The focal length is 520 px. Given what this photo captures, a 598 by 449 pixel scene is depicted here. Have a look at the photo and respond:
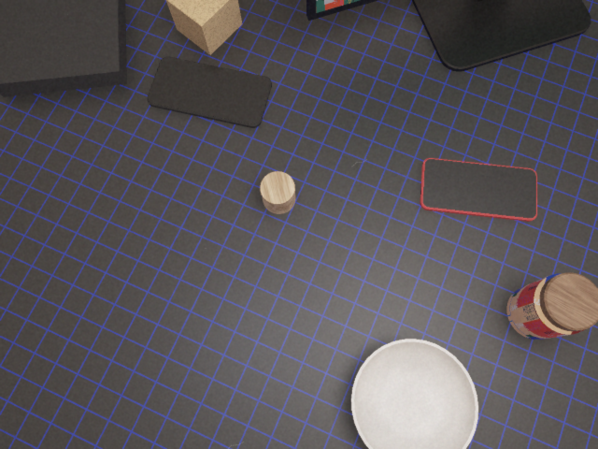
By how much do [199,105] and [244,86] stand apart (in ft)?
0.212

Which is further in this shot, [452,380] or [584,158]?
[584,158]

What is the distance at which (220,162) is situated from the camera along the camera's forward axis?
678 millimetres

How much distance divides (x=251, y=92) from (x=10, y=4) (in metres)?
0.353

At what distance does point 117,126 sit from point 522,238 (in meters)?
0.539

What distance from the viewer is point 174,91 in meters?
0.698

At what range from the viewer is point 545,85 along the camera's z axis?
2.300ft

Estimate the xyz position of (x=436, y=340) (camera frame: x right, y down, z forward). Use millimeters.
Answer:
(161, 135, 610)

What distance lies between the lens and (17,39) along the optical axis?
2.285ft

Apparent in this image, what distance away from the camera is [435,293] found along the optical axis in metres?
0.626

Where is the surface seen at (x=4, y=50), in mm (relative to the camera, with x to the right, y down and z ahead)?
(-390, -231, 692)

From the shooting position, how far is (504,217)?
64.4 cm

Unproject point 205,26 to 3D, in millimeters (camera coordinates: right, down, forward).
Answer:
(-120, -252, 668)

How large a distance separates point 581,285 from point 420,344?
6.85 inches

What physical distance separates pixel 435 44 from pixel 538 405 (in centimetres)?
47.2

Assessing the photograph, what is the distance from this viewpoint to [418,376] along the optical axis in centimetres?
59.5

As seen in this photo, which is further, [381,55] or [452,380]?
[381,55]

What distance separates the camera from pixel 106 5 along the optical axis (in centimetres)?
71.0

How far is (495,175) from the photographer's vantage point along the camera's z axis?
2.157ft

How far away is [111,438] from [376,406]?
298 millimetres
